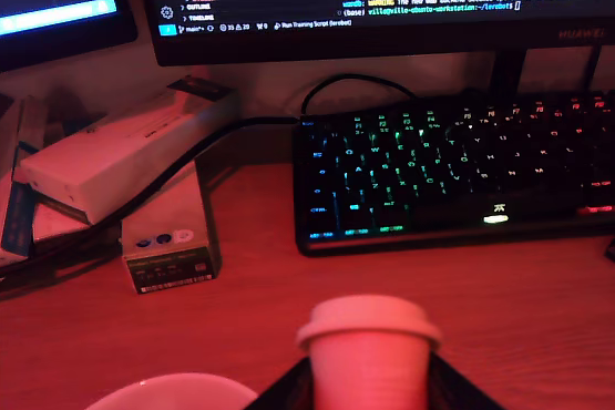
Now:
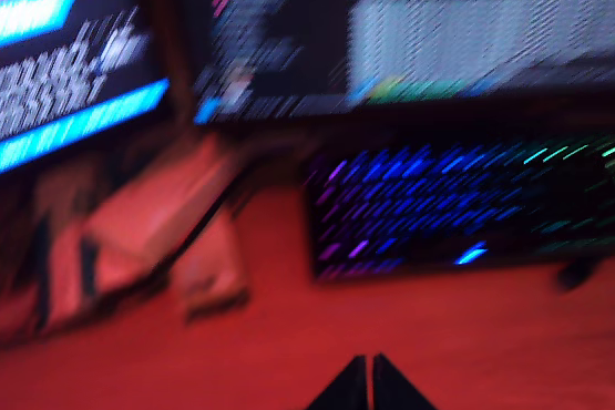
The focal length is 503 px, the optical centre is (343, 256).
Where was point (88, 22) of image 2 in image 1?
out of view
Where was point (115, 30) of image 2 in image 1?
out of view
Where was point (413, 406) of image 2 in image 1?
on the gripper
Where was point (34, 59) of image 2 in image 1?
out of view
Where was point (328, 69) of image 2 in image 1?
out of view
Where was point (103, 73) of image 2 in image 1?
out of view
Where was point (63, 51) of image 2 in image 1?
out of view
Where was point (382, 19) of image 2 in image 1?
out of view
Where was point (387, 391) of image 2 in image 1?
on the gripper
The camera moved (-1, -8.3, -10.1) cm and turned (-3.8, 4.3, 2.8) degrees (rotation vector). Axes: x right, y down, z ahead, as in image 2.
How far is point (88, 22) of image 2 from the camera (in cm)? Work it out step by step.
Same point in image 1: out of view, so can't triangulate
Depth by eye ≈ 35.9 cm
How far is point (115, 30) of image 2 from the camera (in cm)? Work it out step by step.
Same point in image 1: out of view, so can't triangulate
Depth by eye ≈ 37.6 cm
